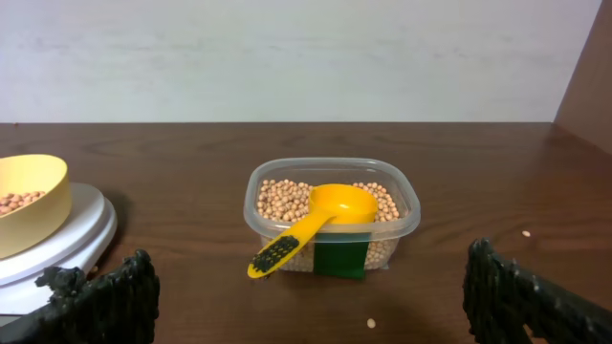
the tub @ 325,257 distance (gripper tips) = 19.0 cm
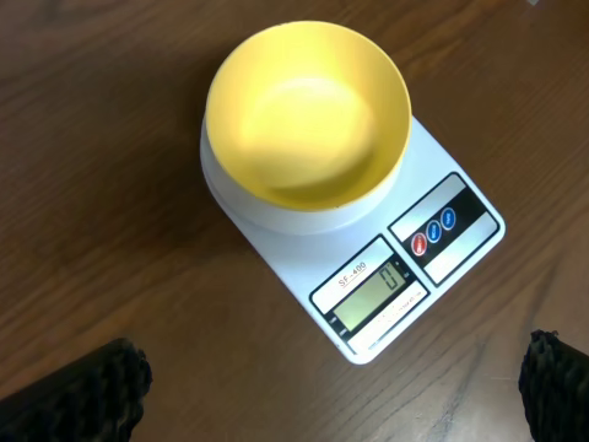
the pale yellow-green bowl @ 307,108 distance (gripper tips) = 21.6 cm
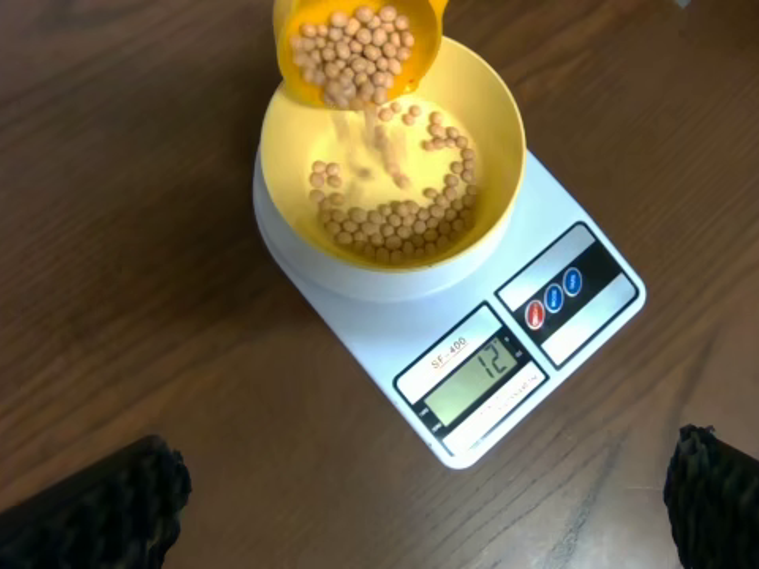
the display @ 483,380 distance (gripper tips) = 18.3 cm
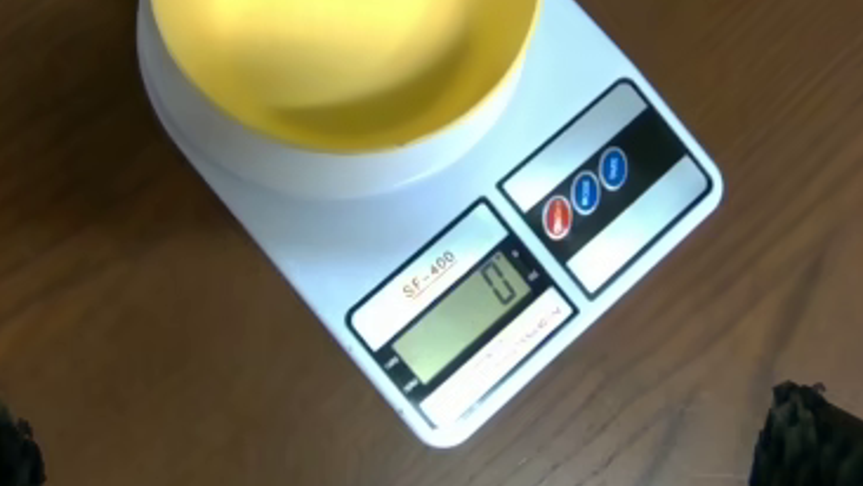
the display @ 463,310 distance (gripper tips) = 18.2 cm
